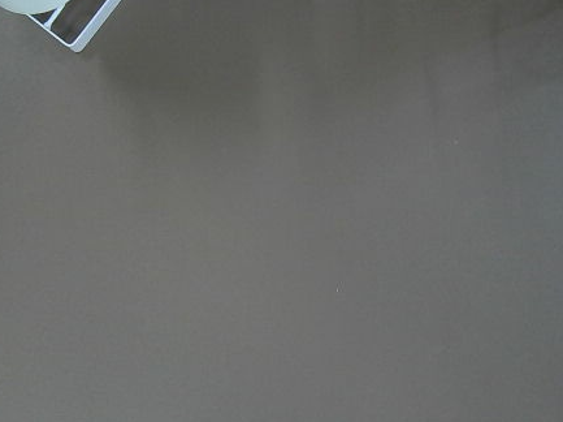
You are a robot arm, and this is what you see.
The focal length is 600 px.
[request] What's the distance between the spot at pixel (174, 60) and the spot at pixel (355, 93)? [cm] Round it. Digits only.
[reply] 13
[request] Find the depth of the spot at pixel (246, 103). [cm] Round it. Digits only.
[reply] 41
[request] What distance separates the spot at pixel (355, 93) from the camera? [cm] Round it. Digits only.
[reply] 41
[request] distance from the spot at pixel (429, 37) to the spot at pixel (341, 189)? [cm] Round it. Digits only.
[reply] 12
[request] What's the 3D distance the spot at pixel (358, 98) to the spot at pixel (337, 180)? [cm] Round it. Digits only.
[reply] 6
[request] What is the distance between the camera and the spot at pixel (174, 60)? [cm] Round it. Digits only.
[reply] 42
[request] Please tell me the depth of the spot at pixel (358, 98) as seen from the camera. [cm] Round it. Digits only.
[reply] 41
